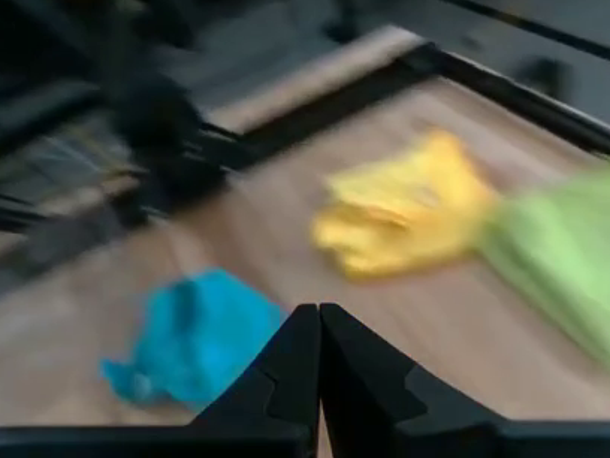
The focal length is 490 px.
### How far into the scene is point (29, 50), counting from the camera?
219 millimetres.

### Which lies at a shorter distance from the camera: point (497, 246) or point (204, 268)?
Point (497, 246).

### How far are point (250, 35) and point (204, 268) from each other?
3069 millimetres.

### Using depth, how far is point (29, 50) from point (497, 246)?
383 millimetres.

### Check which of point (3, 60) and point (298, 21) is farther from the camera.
Point (298, 21).

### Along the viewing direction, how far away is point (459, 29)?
2634 millimetres.

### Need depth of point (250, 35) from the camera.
3263 millimetres.

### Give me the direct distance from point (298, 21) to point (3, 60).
3251 millimetres.

